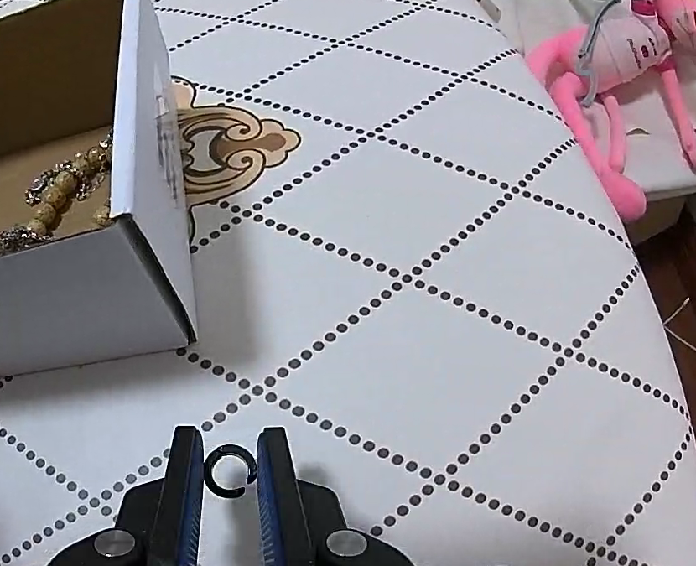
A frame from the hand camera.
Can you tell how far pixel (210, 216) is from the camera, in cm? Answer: 18.7 cm
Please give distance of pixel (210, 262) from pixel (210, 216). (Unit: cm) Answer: 2.0 cm
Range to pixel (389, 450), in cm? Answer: 15.0 cm
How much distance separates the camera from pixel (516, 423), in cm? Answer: 15.5 cm
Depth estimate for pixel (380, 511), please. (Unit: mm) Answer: 141 mm
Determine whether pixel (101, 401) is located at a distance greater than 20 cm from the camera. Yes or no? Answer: No
